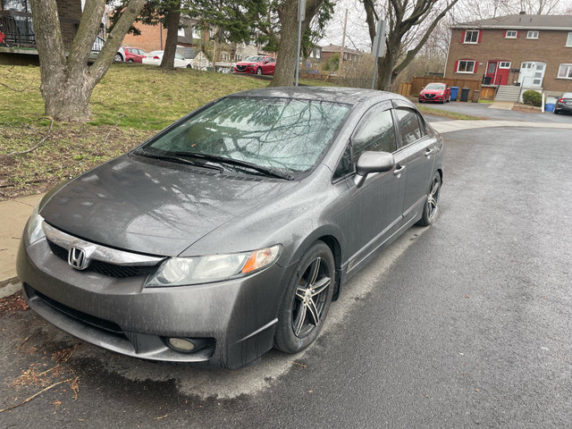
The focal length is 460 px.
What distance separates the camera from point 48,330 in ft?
10.2

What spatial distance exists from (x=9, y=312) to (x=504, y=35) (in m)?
50.4

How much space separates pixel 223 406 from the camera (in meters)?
2.49

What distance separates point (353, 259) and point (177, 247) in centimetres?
158

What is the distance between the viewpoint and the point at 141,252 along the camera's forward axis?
237 centimetres

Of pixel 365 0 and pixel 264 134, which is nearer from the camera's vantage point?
pixel 264 134

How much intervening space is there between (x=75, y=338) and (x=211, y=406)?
0.94 metres

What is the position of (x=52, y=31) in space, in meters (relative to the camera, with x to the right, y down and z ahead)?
(-3.90, -3.05, 7.61)

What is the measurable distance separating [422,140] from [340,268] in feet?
7.65

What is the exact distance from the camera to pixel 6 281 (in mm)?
3520

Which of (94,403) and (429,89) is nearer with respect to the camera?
(94,403)

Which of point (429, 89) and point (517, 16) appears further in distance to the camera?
point (517, 16)

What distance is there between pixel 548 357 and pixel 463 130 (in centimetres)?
1540

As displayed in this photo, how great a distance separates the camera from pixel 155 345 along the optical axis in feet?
7.75

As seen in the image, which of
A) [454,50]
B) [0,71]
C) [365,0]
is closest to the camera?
[0,71]

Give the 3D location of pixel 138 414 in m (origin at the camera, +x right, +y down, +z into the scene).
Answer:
(-0.77, 1.05, 2.39)

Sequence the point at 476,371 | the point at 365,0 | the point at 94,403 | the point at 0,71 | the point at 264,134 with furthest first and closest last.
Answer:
the point at 365,0 → the point at 0,71 → the point at 264,134 → the point at 476,371 → the point at 94,403

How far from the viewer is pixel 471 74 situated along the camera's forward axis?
45719 mm

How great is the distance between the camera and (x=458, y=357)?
121 inches

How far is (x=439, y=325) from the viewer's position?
3482 mm

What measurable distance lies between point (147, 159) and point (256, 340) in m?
1.77

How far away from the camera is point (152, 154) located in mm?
3648

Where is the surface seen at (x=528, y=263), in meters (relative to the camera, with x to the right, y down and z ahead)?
(2.54, 0.51, 4.77)
